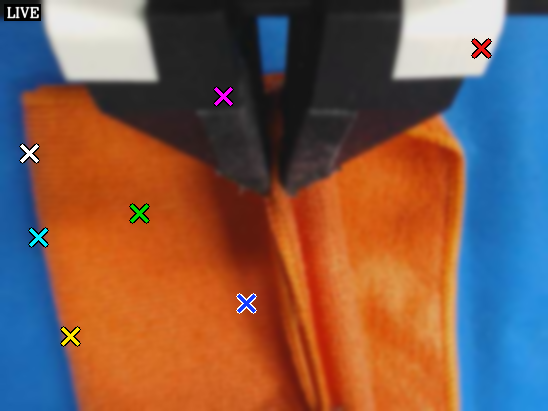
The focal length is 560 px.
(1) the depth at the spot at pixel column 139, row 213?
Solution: about 185 millimeters
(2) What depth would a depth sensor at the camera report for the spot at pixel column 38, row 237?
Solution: about 194 millimeters
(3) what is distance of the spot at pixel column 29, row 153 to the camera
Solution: about 179 millimeters
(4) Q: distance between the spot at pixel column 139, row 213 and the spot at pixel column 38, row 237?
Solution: about 39 millimeters
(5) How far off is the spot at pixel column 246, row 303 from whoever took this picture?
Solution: about 195 millimeters
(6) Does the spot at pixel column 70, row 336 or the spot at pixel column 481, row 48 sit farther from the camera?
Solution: the spot at pixel column 70, row 336
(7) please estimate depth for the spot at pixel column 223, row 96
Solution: about 85 millimeters
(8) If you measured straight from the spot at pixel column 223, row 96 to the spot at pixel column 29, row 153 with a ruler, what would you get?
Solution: about 118 millimeters
